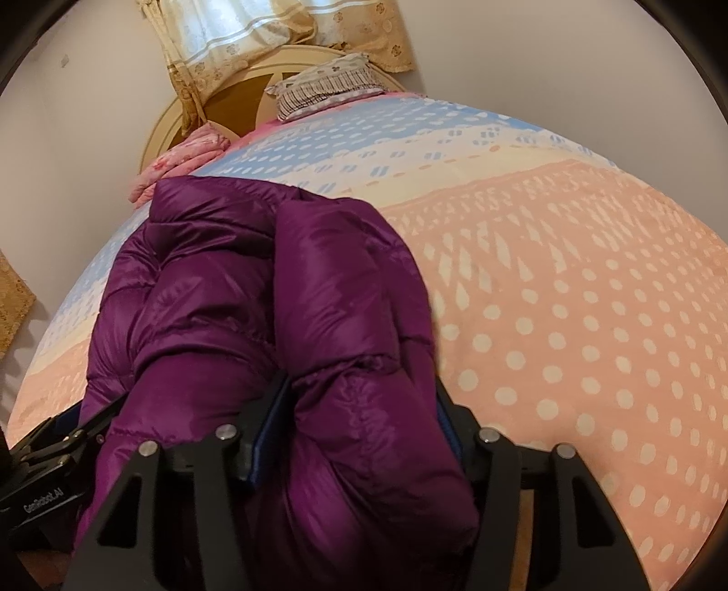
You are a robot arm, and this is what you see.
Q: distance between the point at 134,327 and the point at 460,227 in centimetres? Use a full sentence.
The 3D distance between the point at 134,327 and the point at 460,227 comes to 22.5 centimetres.
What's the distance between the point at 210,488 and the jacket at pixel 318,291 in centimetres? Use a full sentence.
Going straight from the point at 210,488 to the jacket at pixel 318,291 covers 7.3 centimetres.
